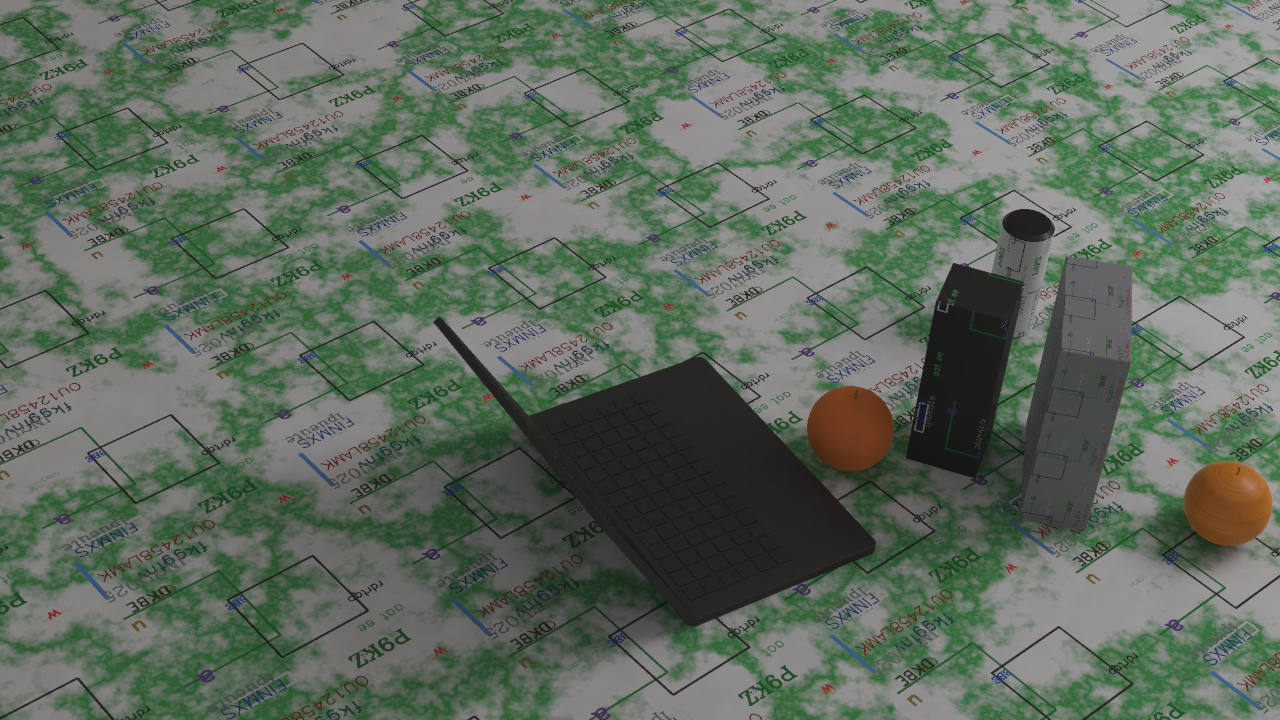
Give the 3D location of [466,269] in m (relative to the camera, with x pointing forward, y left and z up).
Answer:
(2.316, 0.183, 0.095)

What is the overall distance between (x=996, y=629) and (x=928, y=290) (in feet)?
1.60

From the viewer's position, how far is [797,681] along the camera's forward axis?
1.91 meters

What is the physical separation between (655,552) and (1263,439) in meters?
0.64

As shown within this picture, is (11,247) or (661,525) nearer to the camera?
(661,525)

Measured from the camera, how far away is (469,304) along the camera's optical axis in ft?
7.45

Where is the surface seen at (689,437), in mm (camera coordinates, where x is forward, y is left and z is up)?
(2119, -48, -75)

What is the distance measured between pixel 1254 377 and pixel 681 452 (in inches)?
24.34

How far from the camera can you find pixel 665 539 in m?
2.01

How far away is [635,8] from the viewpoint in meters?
2.74

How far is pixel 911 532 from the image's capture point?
80.93 inches

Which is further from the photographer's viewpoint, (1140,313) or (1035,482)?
(1140,313)

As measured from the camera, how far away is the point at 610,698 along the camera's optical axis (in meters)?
1.88

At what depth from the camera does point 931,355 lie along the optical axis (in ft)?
6.71

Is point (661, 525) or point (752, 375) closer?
point (661, 525)

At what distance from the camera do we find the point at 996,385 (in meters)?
2.05

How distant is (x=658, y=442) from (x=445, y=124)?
23.21 inches
